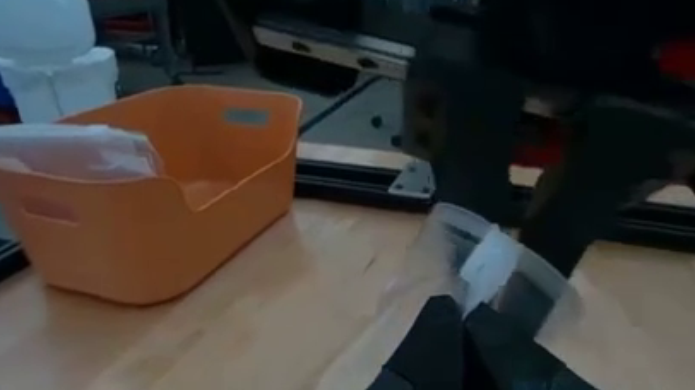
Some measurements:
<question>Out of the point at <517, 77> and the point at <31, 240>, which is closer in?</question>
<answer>The point at <517, 77>.</answer>
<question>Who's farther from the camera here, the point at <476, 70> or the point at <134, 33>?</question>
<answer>The point at <134, 33>.</answer>
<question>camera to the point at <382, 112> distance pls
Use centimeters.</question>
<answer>Approx. 345.8 centimeters.</answer>
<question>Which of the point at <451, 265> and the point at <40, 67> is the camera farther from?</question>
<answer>The point at <40, 67>.</answer>
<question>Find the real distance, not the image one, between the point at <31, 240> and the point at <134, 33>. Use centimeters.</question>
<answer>Approx. 375.4 centimeters.</answer>
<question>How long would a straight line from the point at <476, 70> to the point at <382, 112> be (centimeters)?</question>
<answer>Approx. 336.3 centimeters.</answer>
